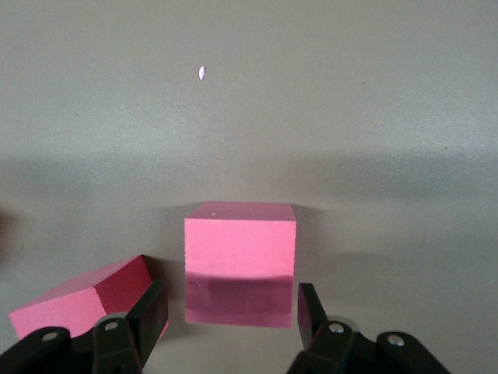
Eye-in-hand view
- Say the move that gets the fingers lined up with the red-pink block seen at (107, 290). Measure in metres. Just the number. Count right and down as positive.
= -0.077, 0.000
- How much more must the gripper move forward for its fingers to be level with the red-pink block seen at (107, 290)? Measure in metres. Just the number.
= 0.017
